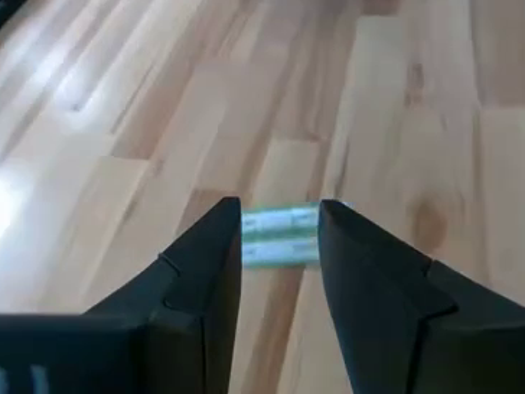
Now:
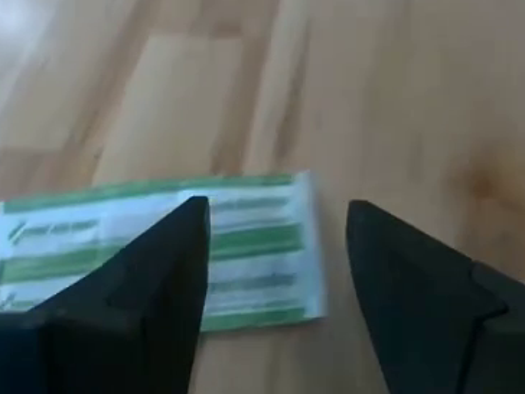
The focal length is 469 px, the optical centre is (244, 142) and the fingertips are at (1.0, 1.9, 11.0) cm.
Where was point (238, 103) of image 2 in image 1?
[317, 173]
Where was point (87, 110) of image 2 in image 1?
[244, 172]
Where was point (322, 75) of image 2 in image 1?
[356, 162]
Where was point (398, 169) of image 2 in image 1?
[386, 205]
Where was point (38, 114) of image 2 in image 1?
[219, 174]
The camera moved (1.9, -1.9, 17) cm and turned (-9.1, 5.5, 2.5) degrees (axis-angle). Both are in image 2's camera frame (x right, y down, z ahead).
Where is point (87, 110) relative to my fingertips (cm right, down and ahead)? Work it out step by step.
In image 1: (244, 172)
Lens distortion: small
Without the rotation = (244, 172) rotated by (9.1, -5.5, -2.5) degrees = (198, 98)
Disparity in x = 198 − 87 = 111 px
Pixels from centre = 198 − 244 = -46 px
Depth = (focal length × move right − pixels from centre × move ahead) ÷ disparity = (469 × 1.9 − (-46) × 17) ÷ 111 = (891.1 − (-782)) ÷ 111 = 1673.1 ÷ 111 = 15.1 cm
Right of the camera = (x − centre x) × depth ÷ focal length = (87 − 244) × 15.1 ÷ 469 = -5.1 cm
Down from the camera = (y − centre y) × depth ÷ focal length = (110 − 142) × 15.1 ÷ 469 = -1.0 cm
Offset = (right, down, depth) − fingertips = (-5.1, -1.0, 15.1) − (1.0, 1.9, 11.0) = (-6.1, -2.9, 4.1) cm
Between the fingers? no
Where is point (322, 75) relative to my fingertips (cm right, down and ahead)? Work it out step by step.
In image 1: (356, 162)
Lens distortion: small, but the shift is too small to rely on once the turn is undone
Depth by eye ≈ 14.3 cm
Right of the camera = (x − centre x) × depth ÷ focal length = (322 − 244) × 14.3 ÷ 469 = 2.4 cm
Down from the camera = (y − centre y) × depth ÷ focal length = (75 − 142) × 14.3 ÷ 469 = -2.0 cm
Offset = (right, down, depth) − fingertips = (2.4, -2.0, 14.3) − (1.0, 1.9, 11.0) = (1.4, -3.9, 3.3) cm
Between the fingers? no
